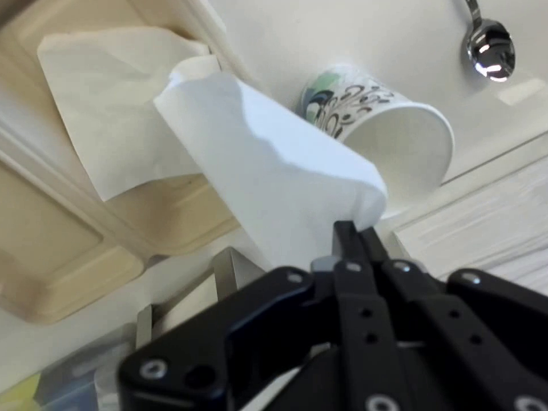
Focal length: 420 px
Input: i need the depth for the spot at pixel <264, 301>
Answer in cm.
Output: ~10.8 cm
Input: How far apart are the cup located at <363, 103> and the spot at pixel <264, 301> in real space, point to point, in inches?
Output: ~7.3 in
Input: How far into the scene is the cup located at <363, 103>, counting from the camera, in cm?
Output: ~26.0 cm
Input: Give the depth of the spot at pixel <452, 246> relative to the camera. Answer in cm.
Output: ~42.5 cm
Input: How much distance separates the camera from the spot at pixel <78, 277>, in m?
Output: ~0.397 m
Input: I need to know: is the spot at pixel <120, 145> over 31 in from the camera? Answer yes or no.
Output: no
